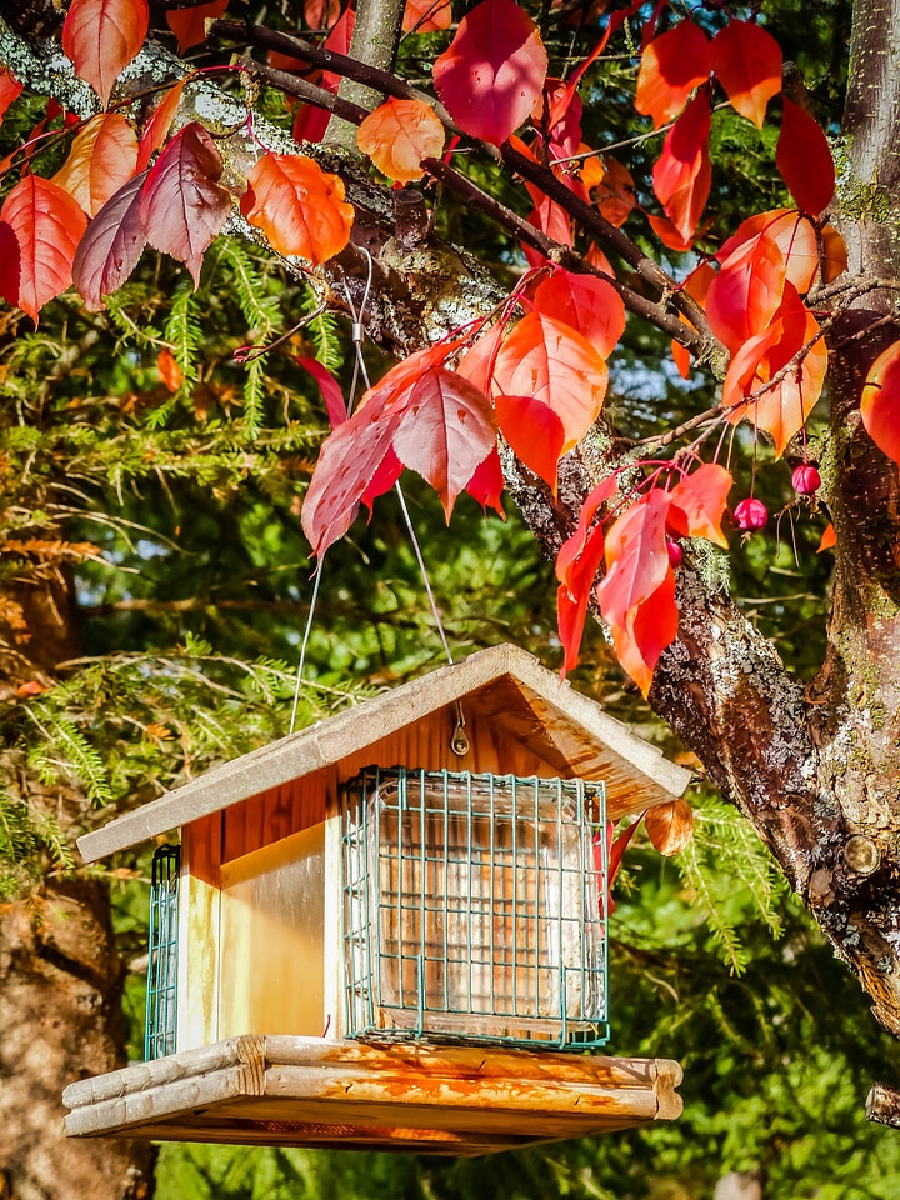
> depth from camera for the yellow wood panel seen at (200, 935)
Close to 116.3 cm.
> Give an estimate of the distance between the wire mesh cage seen at (475, 908) and the wooden bird feeder seen at (394, 926).
It comes to 5.1 cm.
> What is the distance between the camera and the wooden bird feeder seen at (394, 926)?
The wooden bird feeder seen at (394, 926) sits about 108.1 cm away.
